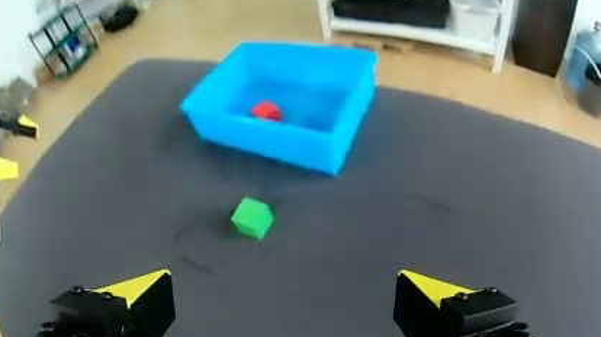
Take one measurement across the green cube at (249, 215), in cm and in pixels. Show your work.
Physical size ~ 4.4 cm
Edge pixels: (234, 208), (270, 226)
Apparent size = sqrt((270 - 234)**2 + (226 - 208)**2) = 40 px
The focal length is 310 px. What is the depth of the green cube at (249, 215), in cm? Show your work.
Distance = focal length * physical size / apparent size = 310 * 4.4 / 40 = 34.1 cm
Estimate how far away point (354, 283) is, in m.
0.28
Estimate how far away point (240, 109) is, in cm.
47.4
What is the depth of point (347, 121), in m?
0.35
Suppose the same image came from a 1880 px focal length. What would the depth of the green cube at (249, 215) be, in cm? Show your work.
Distance = focal length * physical size / apparent size = 1880 * 4.4 / 40 = 206.8 cm
